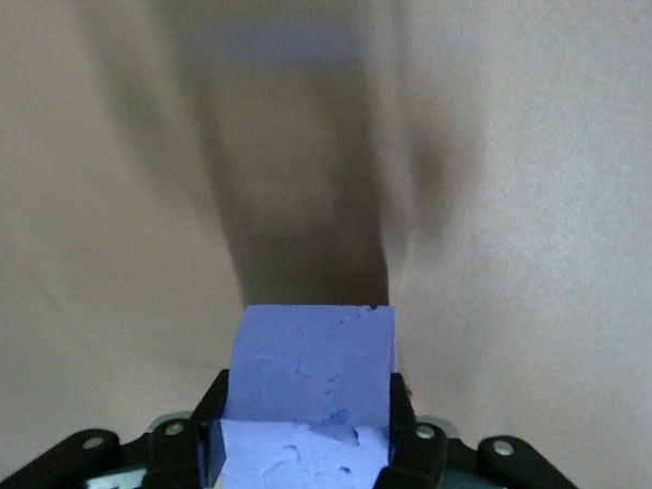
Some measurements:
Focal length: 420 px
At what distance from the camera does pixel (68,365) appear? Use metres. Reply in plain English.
Depth: 0.27 m.

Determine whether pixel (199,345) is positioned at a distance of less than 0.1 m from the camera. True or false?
false

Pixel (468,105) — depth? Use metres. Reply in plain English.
It's about 0.14 m away.

